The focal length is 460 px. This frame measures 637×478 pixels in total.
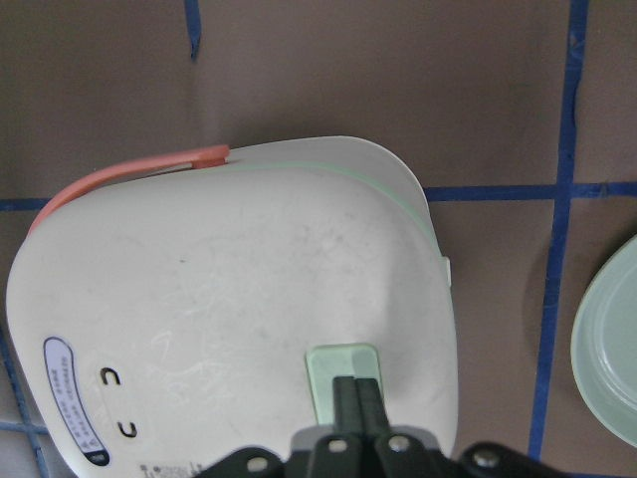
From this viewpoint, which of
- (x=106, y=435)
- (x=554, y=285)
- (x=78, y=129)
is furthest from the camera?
(x=78, y=129)

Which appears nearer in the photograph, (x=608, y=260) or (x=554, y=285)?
(x=608, y=260)

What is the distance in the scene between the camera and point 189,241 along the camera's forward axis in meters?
0.159

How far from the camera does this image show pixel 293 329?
0.160 metres

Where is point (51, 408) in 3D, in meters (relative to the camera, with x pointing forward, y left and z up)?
(0.194, 0.116, -0.073)

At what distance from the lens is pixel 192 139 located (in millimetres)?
337

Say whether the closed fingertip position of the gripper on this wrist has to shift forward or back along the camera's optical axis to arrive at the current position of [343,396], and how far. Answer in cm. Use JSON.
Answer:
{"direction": "back", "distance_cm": 1.9}

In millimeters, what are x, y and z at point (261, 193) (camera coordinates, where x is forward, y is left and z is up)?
(156, 21, 14)

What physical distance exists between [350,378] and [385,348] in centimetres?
1.6

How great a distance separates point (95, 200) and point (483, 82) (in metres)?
0.236

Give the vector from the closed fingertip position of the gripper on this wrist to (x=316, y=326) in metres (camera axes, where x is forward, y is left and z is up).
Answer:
(-0.001, 0.014, 0.029)

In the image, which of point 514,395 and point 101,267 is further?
point 514,395

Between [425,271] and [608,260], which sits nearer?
[425,271]

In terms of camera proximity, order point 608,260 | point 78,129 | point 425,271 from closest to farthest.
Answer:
1. point 425,271
2. point 608,260
3. point 78,129

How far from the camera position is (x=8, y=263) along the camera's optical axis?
40.5 centimetres

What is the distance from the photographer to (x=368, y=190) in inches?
6.19

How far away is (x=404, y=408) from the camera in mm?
167

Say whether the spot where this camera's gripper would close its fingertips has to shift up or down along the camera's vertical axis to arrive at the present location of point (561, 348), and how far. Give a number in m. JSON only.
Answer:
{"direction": "down", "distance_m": 0.023}

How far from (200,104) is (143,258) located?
0.194m

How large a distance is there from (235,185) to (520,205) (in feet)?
0.727

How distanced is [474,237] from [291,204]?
207 millimetres

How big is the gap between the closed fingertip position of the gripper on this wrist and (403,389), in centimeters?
1.9

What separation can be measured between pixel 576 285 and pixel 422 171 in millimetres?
135

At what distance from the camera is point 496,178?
308 mm

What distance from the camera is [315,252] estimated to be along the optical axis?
0.500 feet

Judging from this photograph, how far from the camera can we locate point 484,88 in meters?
0.291

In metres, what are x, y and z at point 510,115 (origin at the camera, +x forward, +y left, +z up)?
(0.294, -0.119, 0.077)
